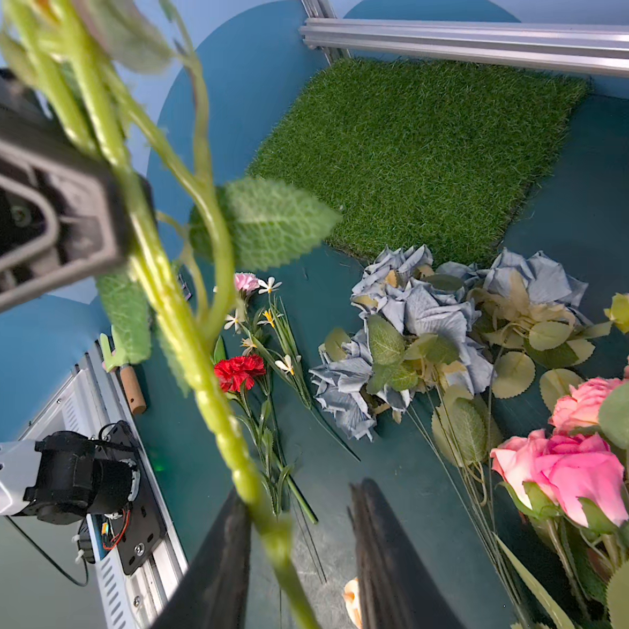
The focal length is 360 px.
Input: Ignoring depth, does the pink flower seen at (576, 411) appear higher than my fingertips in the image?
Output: Yes
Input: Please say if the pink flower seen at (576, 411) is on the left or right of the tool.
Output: Right
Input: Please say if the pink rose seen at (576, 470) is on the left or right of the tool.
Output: Right
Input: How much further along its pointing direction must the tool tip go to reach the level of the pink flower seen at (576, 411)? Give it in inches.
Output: Approx. 6.0 in
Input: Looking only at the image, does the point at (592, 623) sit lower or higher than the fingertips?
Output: Lower
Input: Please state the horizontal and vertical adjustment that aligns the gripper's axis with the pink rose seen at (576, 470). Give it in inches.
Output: 7.5 in to the right, 4.8 in down
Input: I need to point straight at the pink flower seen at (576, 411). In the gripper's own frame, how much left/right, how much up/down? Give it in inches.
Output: 8.3 in to the right, 4.1 in down
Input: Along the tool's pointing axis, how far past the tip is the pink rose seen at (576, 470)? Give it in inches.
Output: Approx. 4.6 in
